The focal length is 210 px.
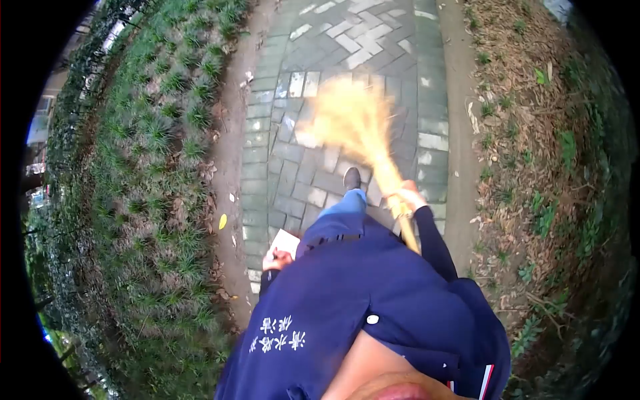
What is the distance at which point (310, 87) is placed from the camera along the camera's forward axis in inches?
53.80

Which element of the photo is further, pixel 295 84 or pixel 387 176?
pixel 295 84

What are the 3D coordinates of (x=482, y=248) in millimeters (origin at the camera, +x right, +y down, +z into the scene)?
(1222, 327, 1337)

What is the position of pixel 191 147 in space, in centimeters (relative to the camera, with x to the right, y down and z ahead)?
(-118.0, -50.7, 132.9)

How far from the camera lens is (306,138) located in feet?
4.51

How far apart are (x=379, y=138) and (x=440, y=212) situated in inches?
33.23

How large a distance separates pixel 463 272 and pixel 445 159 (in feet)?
3.16

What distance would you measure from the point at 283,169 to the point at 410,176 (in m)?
0.90

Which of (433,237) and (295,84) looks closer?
(433,237)

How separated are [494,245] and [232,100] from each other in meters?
2.65

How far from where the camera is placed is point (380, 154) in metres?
0.71

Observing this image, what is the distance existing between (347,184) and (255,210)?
765mm

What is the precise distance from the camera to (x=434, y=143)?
4.075 feet

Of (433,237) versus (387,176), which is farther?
(387,176)

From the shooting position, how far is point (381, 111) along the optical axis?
89.8 cm

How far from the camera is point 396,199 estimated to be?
1.928ft

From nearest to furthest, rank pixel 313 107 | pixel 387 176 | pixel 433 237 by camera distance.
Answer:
pixel 433 237
pixel 387 176
pixel 313 107

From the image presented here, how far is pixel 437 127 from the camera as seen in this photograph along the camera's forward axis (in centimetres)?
123.7

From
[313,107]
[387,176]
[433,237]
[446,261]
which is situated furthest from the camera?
[313,107]

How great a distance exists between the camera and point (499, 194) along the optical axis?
1224 mm

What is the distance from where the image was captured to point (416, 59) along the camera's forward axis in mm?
1253

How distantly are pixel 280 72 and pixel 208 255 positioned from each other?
1.72 meters

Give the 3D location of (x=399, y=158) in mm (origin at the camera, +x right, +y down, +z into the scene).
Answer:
(436, -332, 1290)
